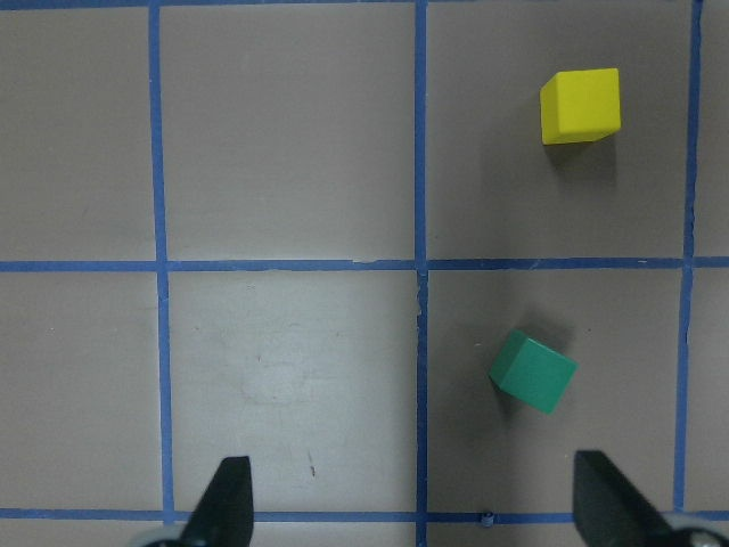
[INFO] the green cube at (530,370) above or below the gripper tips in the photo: above
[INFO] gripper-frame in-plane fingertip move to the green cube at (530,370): right: 11.9 centimetres, then down: 5.2 centimetres
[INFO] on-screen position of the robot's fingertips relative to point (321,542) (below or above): above
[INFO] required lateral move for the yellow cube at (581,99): right
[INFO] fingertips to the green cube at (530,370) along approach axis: 27.2 centimetres
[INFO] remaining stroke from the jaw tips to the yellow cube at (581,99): 28.4 centimetres
